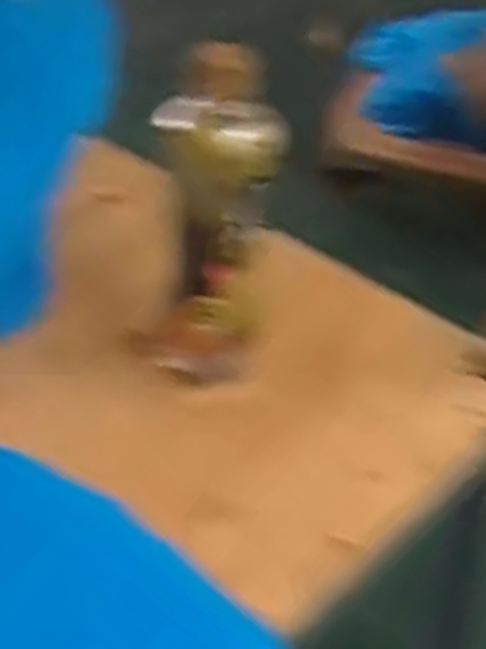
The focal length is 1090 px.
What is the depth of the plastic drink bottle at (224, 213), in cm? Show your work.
Opposite edges: (217, 40), (228, 378)
Actual size ≈ 20.8 cm
Apparent size = sqrt((228 - 217)^2 + (378 - 40)^2) = 338 px
Distance = focal length * actual size / apparent size = 1090 * 20.8 / 338 = 67.1 cm
